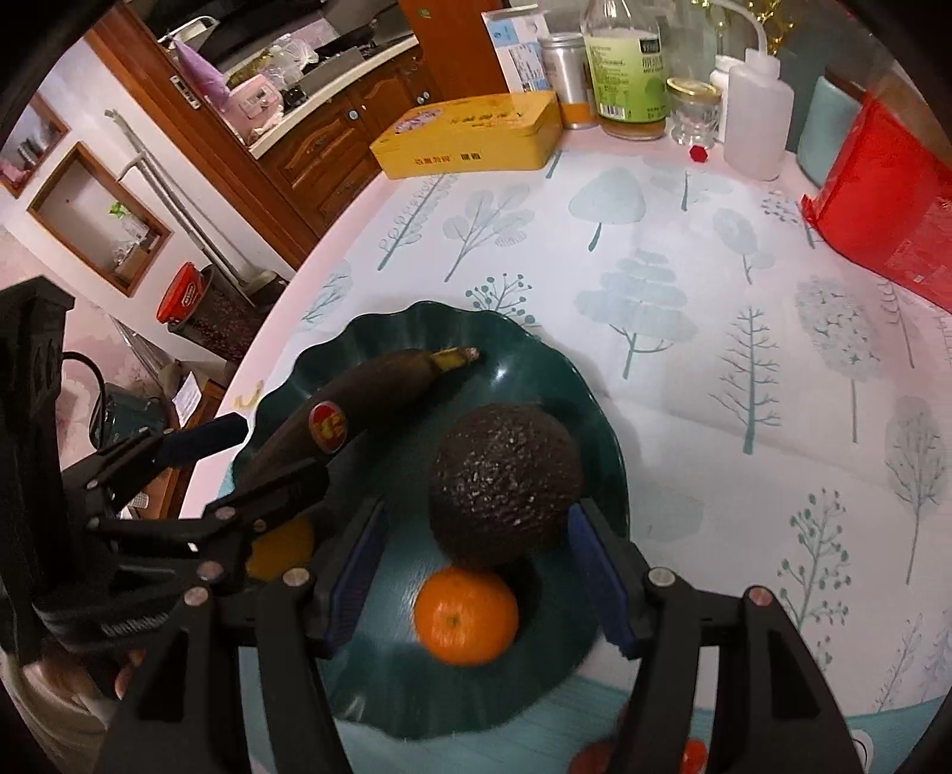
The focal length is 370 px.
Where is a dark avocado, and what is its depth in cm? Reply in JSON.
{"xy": [507, 479], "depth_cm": 12.2}
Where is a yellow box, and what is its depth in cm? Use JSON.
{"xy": [497, 130], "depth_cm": 24.3}
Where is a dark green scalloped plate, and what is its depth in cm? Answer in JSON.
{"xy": [385, 683], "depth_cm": 14.5}
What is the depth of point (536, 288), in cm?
22.1
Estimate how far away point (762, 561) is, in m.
0.126
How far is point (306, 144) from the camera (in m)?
0.828
